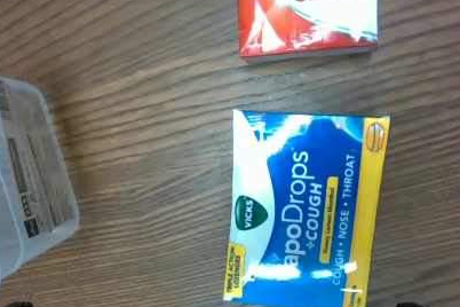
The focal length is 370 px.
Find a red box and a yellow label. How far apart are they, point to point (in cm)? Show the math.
Red box: at (304, 18), depth ≈ 19.1 cm
Yellow label: at (236, 252), depth ≈ 21.4 cm
Difference across the image ≈ 12.9 cm
Depth difference = 21.4 - 19.1 = 2.3 cm
Total distance = √(difference across the image² + depth difference²) = √(12.9² + 2.3²) = 13.1 cm
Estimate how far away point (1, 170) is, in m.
0.18
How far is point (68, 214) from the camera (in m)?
0.22
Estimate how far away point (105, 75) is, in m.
0.25
